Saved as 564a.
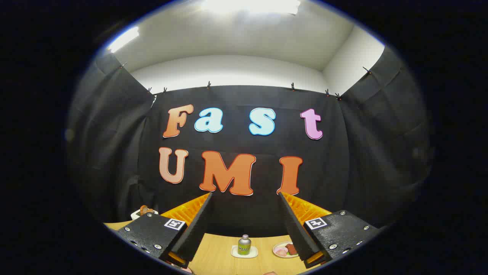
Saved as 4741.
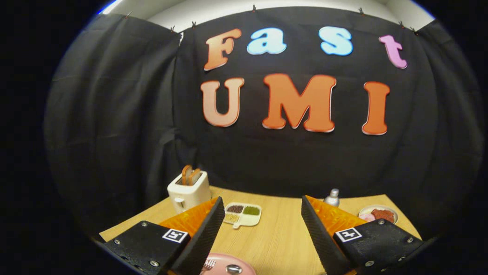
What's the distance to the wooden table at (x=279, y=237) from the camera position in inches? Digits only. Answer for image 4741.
16.3
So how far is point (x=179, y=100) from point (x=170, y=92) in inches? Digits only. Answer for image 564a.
9.4
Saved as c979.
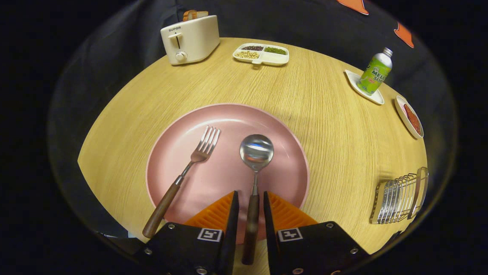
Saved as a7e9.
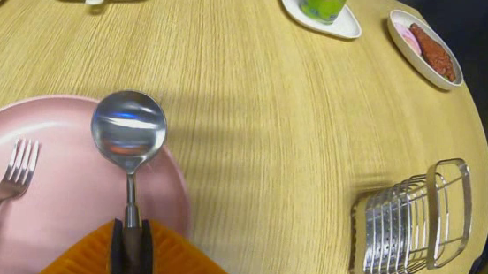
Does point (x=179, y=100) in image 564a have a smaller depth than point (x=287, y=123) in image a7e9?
no
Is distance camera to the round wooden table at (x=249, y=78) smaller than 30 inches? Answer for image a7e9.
yes
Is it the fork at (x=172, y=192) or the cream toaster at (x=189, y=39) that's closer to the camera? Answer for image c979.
fork
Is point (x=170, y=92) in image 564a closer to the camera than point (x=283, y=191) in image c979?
no
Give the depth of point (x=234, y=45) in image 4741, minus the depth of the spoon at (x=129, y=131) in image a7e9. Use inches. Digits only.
24.3
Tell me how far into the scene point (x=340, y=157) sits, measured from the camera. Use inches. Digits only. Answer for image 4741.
25.3
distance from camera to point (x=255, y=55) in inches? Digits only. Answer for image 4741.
28.5
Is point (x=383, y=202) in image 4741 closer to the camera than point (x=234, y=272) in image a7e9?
no
